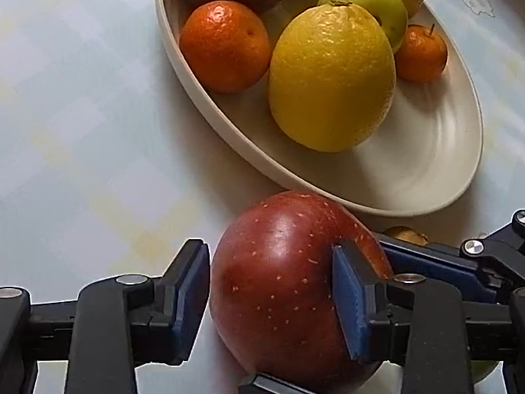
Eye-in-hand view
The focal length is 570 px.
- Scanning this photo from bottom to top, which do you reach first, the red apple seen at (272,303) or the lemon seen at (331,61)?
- the red apple
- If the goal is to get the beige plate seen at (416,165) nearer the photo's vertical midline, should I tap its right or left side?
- right
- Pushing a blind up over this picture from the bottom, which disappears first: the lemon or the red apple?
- the red apple
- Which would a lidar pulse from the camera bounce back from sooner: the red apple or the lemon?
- the red apple
